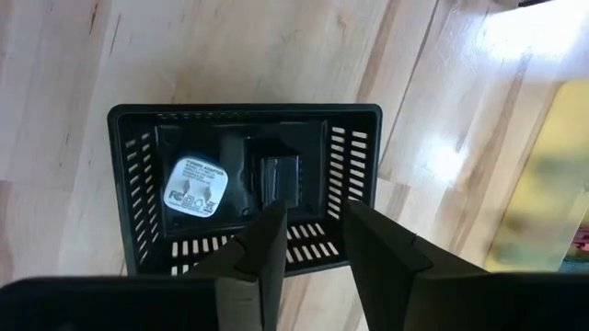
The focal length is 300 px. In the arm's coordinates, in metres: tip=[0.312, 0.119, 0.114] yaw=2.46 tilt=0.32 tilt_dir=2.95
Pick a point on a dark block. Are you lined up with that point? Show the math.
Dark block: pixel (277, 177)
Spot straight below the gripper: (266, 162)
Error right in the image ≈ 0.008 m
Error up in the image ≈ -0.012 m
Image right, in the arm's axes = (cos(yaw), sin(yaw)) = (cos(2.46), sin(2.46)) = (-0.777, 0.630)
Image up, in the arm's axes = (-sin(yaw), cos(yaw)) = (-0.630, -0.777)
Move = error right * image right + error up * image up = 0.008 * (-0.777, 0.630) + (-0.012) * (-0.630, -0.777) = (0.001, 0.014) m
Target = tip + move = (0.312, 0.119) + (0.001, 0.014) = (0.313, 0.133) m
Distance to move = sqrt(0.001^2 + 0.014^2) = 0.014 m
Lined up (within 0.02 m)? 0.014 < 0.02, so yes
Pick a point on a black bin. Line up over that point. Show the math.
Black bin: pixel (130, 185)
Spot straight below the gripper: (266, 162)
Error right in the image ≈ -0.080 m
Error up in the image ≈ -0.003 m
Image right, in the arm's axes = (cos(yaw), sin(yaw)) = (cos(2.46), sin(2.46)) = (-0.777, 0.630)
Image up, in the arm's axes = (-sin(yaw), cos(yaw)) = (-0.630, -0.777)
Move = error right * image right + error up * image up = -0.080 * (-0.777, 0.630) + (-0.003) * (-0.630, -0.777) = (0.064, -0.048) m
Target = tip + move = (0.312, 0.119) + (0.064, -0.048) = (0.376, 0.071) m
Distance to move = sqrt(0.064^2 + (-0.048)^2) = 0.080 m
Already lined up (within 0.02 m)? 0.080 >= 0.02, so no
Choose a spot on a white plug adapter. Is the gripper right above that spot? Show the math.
White plug adapter: pixel (195, 187)
Spot straight below the gripper: (266, 162)
Error right in the image ≈ -0.046 m
Error up in the image ≈ -0.009 m
Image right, in the arm's axes = (cos(yaw), sin(yaw)) = (cos(2.46), sin(2.46)) = (-0.777, 0.630)
Image up, in the arm's axes = (-sin(yaw), cos(yaw)) = (-0.630, -0.777)
Move = error right * image right + error up * image up = -0.046 * (-0.777, 0.630) + (-0.009) * (-0.630, -0.777) = (0.041, -0.022) m
Target = tip + move = (0.312, 0.119) + (0.041, -0.022) = (0.353, 0.097) m
Distance to move = sqrt(0.041^2 + (-0.022)^2) = 0.047 m
Lined up (within 0.02 m)? 0.047 >= 0.02, so no
